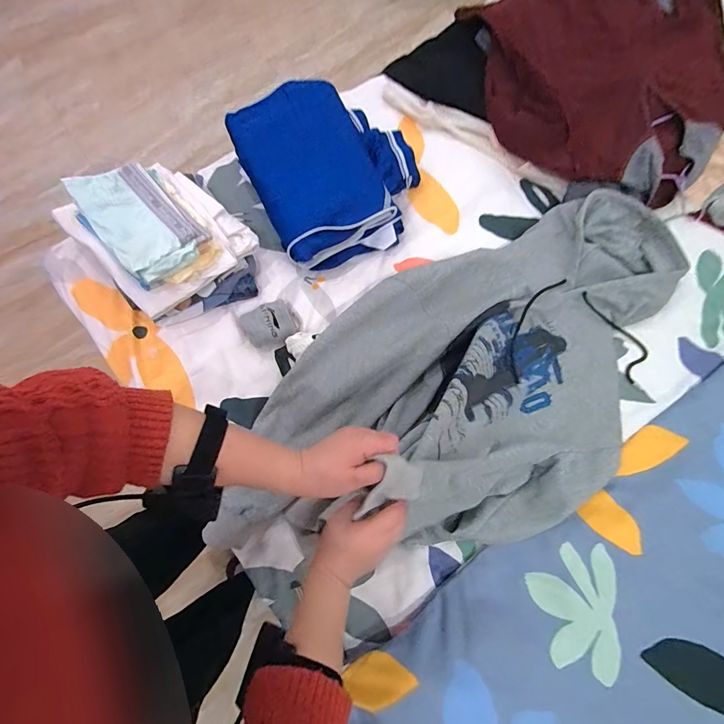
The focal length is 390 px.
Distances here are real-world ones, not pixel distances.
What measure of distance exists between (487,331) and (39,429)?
0.586 metres

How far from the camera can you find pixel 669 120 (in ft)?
2.496

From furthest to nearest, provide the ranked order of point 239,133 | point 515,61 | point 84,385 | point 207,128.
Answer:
point 207,128
point 515,61
point 239,133
point 84,385

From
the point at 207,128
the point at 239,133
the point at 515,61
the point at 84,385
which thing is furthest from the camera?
the point at 207,128

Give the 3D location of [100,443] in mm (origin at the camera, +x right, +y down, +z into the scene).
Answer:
(-189, 59, 279)

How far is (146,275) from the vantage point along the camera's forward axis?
1.936ft

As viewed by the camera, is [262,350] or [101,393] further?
[262,350]

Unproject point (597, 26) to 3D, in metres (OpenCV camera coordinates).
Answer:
(0.492, -0.702, 0.805)

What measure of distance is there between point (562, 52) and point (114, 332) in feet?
3.326

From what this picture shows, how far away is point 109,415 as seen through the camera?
0.941 feet

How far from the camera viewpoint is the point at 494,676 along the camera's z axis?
54.6 centimetres

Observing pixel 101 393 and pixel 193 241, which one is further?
pixel 193 241

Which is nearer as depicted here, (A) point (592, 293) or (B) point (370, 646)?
(B) point (370, 646)

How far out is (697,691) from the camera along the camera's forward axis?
0.563 metres

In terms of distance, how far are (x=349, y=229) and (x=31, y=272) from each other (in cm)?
135.8

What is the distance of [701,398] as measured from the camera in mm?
704

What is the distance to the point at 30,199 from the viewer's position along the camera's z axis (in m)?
1.423

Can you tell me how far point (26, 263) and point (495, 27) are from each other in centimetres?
161.9

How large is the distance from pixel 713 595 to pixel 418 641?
0.472 metres

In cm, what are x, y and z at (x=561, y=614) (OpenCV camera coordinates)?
(30.3, 38.4, 58.6)

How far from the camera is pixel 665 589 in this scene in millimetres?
603

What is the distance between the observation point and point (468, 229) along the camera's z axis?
77.6 cm

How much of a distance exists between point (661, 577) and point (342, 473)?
588mm
